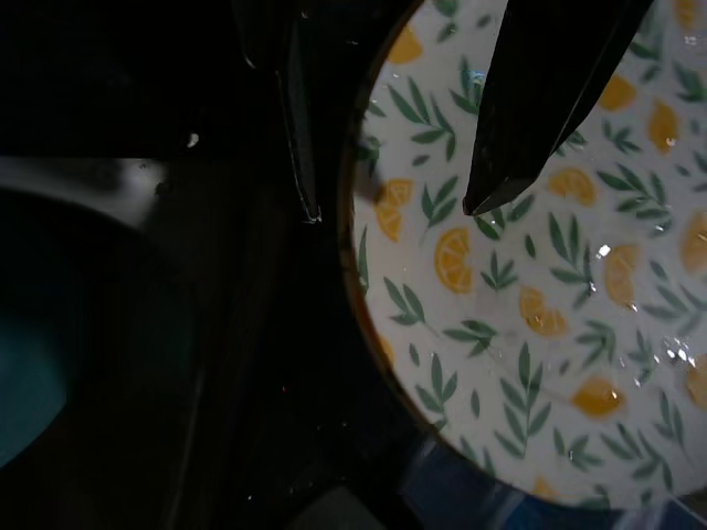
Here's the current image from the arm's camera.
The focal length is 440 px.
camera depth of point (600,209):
16.5 cm
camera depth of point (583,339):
16.0 cm
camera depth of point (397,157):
12.7 cm
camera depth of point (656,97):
16.2 cm
